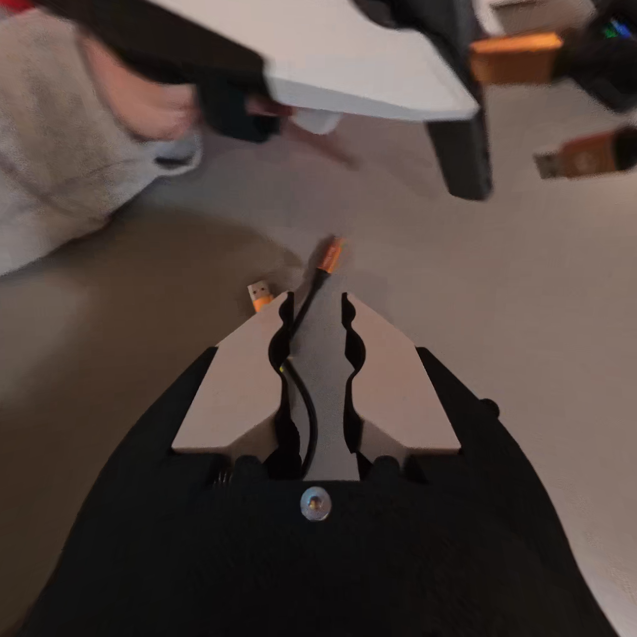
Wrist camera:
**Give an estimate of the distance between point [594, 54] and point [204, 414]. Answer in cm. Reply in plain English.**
The distance of point [594, 54] from point [204, 414] is about 12.5 centimetres.

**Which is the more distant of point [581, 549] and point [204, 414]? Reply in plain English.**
Out of point [581, 549] and point [204, 414], the one further from the camera is point [581, 549].

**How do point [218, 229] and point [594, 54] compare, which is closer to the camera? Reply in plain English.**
The nearer to the camera, of point [218, 229] and point [594, 54], is point [594, 54].

